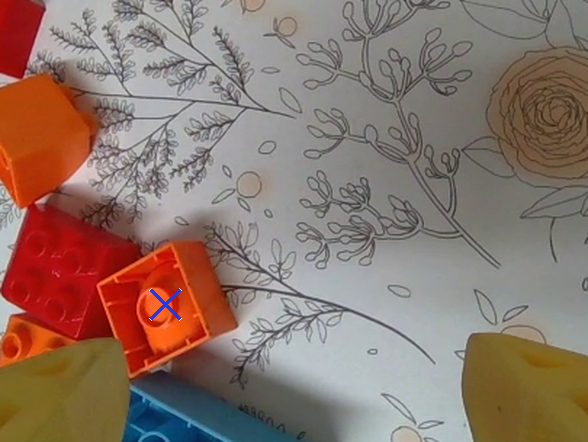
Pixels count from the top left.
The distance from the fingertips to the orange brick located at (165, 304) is 3.6 inches.
